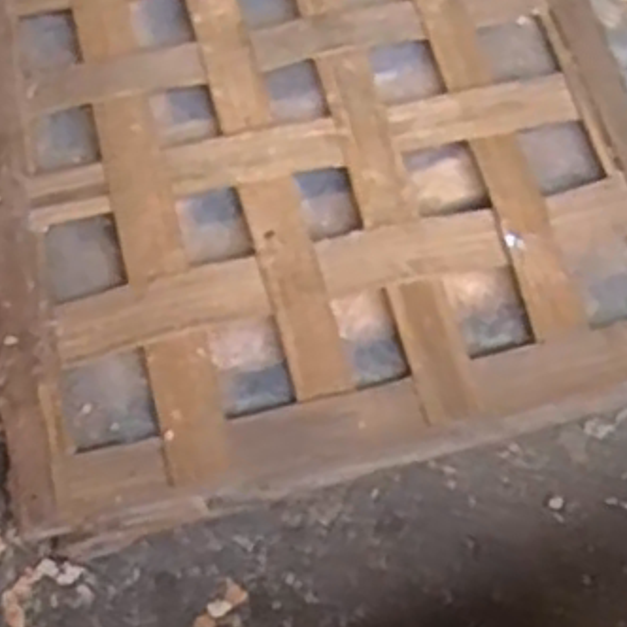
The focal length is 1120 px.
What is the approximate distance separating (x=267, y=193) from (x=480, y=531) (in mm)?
193

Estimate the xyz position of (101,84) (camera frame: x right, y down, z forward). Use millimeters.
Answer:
(-116, -125, 607)

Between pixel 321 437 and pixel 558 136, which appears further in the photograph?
pixel 558 136

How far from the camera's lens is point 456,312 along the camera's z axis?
1.782ft

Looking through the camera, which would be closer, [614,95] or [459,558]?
[459,558]

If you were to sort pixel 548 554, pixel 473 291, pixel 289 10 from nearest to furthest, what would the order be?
pixel 548 554 < pixel 473 291 < pixel 289 10

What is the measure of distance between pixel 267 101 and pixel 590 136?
6.76 inches

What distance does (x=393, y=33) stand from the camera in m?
0.610

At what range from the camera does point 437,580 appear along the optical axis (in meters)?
0.494

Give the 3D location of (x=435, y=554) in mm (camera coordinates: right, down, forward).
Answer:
(54, 105, 499)

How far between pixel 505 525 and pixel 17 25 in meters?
0.383

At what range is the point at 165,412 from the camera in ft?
1.659

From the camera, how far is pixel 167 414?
0.506 m

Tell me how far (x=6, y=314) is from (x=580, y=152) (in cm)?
30.0

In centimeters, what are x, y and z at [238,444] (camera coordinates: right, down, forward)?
(-3.3, 5.8, 50.0)

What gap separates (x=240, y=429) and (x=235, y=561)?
5.8 centimetres

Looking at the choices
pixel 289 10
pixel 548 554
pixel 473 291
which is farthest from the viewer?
pixel 289 10

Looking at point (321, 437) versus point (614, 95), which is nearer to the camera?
point (321, 437)

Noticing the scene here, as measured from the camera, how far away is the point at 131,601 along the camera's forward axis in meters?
0.498

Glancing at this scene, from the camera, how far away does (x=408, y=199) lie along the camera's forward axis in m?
0.559

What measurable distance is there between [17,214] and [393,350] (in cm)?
19.9

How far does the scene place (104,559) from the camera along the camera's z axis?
1.645 feet

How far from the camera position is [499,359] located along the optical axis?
52.3 centimetres
